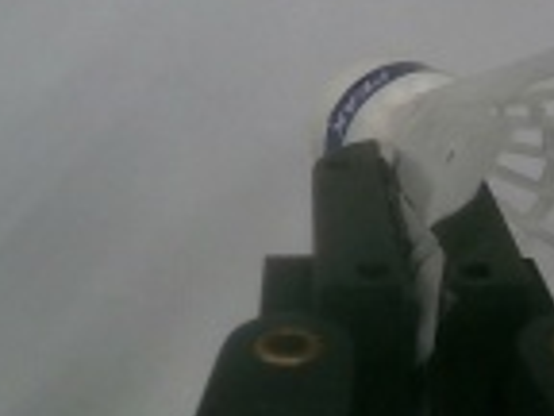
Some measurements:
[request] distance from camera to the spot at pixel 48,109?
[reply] ~234 millimetres.
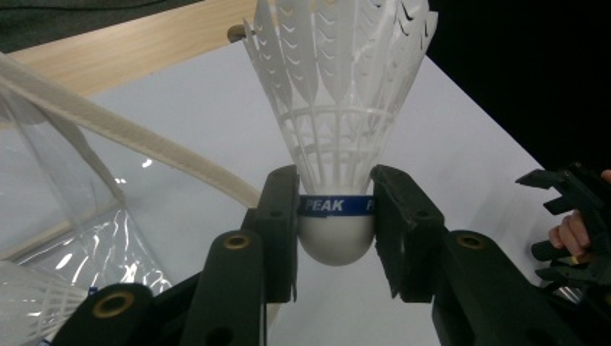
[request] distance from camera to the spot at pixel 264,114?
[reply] ~385 millimetres.
